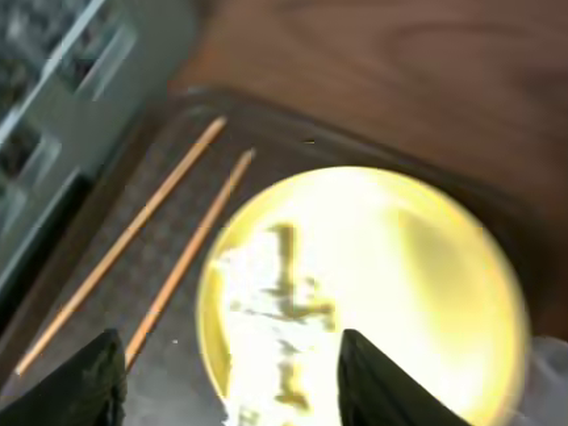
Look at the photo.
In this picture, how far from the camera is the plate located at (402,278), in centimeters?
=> 27.9 cm
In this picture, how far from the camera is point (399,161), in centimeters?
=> 30.9 cm
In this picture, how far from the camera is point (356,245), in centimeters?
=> 28.9 cm
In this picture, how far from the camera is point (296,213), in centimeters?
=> 29.5 cm
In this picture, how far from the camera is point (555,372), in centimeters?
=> 25.8 cm
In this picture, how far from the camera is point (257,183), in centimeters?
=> 31.2 cm
